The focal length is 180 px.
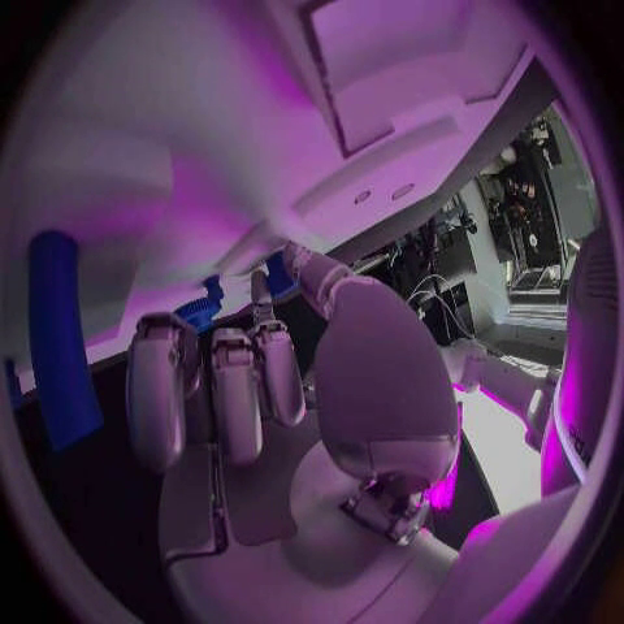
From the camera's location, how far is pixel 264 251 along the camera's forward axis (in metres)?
0.129

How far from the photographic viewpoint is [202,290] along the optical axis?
0.140 m

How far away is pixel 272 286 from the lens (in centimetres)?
13.5

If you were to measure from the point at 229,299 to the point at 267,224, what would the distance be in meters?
0.145

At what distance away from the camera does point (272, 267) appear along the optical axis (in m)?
0.137

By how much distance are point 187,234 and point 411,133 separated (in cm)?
12.8

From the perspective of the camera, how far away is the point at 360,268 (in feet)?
4.869

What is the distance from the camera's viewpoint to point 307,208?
0.097m

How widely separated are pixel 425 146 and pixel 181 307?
21.5 centimetres

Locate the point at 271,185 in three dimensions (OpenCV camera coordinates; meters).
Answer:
(-0.018, -0.049, 0.075)

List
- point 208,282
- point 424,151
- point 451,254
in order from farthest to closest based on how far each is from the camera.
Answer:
point 451,254, point 208,282, point 424,151

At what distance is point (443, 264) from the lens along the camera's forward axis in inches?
41.17

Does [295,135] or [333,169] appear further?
[333,169]

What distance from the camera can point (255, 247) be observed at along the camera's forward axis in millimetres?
112

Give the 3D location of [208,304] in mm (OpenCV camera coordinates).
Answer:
(-99, -6, 159)

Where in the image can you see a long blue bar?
[63,341]

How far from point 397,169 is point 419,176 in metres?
0.042

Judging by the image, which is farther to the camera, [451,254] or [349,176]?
[451,254]
